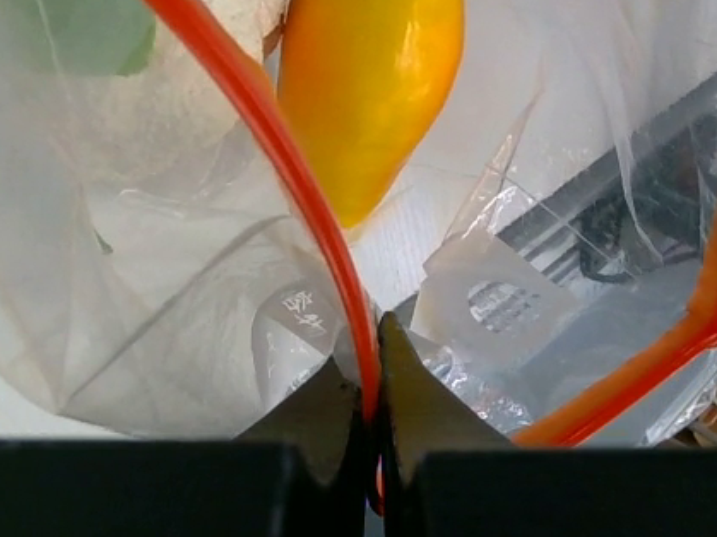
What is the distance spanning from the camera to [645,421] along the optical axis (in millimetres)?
906

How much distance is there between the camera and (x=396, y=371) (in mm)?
107

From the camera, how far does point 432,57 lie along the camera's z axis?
0.184 metres

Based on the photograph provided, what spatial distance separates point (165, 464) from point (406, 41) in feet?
0.532

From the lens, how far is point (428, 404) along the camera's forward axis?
9.4 cm

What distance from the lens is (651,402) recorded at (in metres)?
0.890

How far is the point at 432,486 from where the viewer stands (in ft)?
0.121

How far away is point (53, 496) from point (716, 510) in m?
0.032

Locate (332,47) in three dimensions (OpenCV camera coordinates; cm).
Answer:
(-0.7, -6.2, 18.4)

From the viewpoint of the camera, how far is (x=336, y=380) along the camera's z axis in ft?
0.343

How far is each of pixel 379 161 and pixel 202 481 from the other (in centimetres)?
18.1

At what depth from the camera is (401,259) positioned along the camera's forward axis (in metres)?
0.389

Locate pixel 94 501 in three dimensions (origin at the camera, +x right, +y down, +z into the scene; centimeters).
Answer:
(-1.3, 1.1, 3.3)

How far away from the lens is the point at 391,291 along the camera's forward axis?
39.8 centimetres

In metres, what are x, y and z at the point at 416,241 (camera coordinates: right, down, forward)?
(0.034, -0.017, 0.391)
